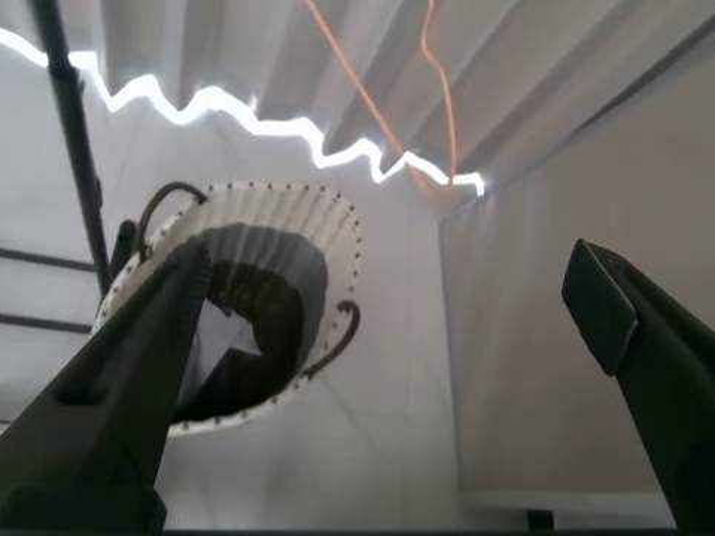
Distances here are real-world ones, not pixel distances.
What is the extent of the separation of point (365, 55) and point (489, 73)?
0.30 m

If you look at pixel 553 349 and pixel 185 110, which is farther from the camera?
pixel 185 110

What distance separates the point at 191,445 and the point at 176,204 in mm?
590

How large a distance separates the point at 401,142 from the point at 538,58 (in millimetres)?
424

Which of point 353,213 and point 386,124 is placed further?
point 386,124

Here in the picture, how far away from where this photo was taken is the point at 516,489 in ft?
3.57

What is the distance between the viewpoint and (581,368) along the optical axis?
1.02 metres

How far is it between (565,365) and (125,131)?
121.0 cm

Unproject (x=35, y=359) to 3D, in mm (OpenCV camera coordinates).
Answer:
(-677, 192, 990)

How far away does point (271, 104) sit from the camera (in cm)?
133.3

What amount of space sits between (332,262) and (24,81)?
0.93m

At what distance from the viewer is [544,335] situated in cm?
111.5

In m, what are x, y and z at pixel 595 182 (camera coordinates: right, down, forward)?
(0.538, -0.194, 1.093)

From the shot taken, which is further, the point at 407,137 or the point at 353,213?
the point at 407,137

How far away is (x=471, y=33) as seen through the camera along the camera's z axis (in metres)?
1.06

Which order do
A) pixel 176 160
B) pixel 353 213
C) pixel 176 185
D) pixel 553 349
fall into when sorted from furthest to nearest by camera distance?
pixel 176 160 > pixel 553 349 > pixel 353 213 > pixel 176 185

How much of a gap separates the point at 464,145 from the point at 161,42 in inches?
33.44

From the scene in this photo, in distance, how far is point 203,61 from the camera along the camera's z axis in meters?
1.20

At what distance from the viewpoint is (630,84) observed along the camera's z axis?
3.640 feet

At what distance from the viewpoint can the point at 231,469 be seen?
3.452ft

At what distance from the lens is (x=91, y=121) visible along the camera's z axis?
3.962 feet

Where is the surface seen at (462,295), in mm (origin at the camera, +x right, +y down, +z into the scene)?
(297, 79, 1378)

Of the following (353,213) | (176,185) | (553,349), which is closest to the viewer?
(176,185)
